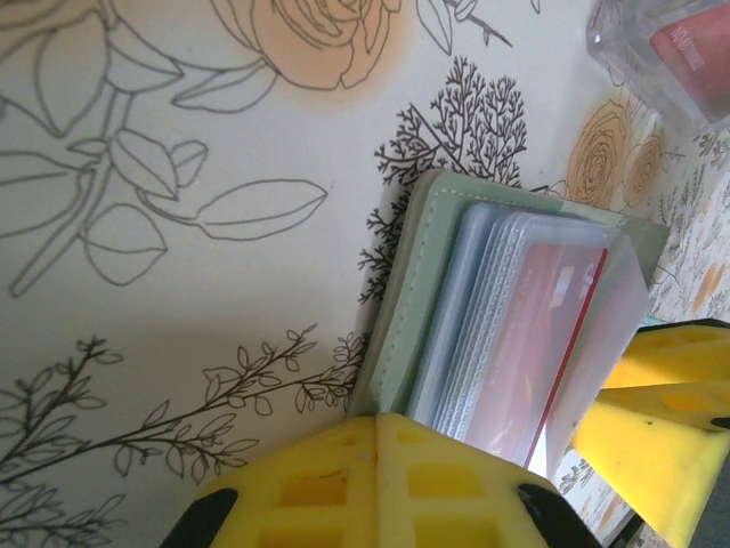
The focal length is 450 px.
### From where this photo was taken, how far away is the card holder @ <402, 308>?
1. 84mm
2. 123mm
1

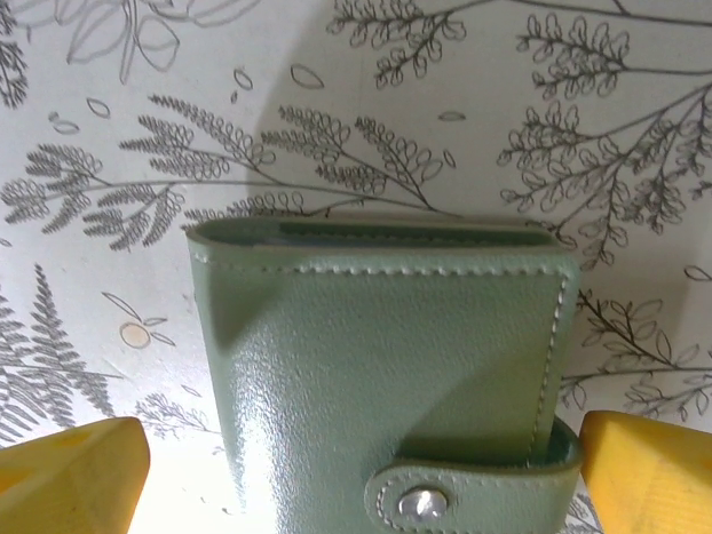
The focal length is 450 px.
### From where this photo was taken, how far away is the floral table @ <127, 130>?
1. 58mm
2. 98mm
2

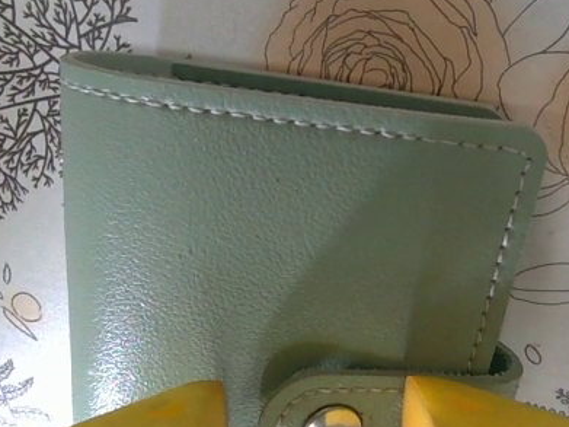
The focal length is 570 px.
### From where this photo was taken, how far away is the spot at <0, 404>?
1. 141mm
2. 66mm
1

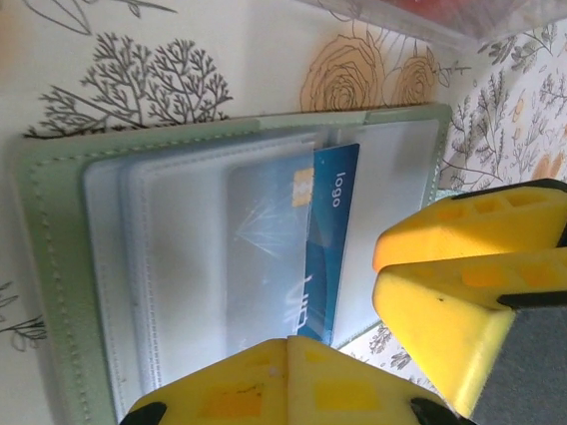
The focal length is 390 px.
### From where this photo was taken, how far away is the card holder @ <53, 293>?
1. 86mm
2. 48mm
1

